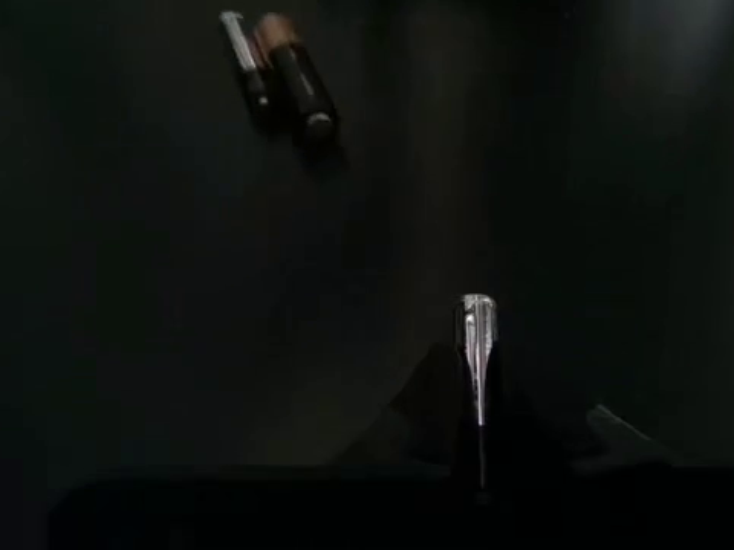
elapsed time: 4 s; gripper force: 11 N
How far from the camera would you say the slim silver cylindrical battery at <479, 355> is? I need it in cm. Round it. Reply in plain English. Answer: The depth is 10 cm.
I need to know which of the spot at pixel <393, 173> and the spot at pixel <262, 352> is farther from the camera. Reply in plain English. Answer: My answer is the spot at pixel <393, 173>.
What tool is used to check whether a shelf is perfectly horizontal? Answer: A spirit level
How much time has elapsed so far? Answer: The elapsed time is 4 s.
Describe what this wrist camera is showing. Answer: The view is very dim, with a dark surface filling most of it. Two battery-like cylinders lie side by side near the top left, one thicker with a copper-coloured end and one slimmer with a silvery end. A shiny, upright metallic-looking shape stands out at the lower right of centre, above a black edge along the bottom.
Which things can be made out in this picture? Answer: Two battery-like cylinders, a shiny narrow object near the bottom, a dark surface and a black edge along the bottom can be made out.
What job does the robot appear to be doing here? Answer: It may be handling or picking up small batteries, though a single dark frame doesn't make the task certain.
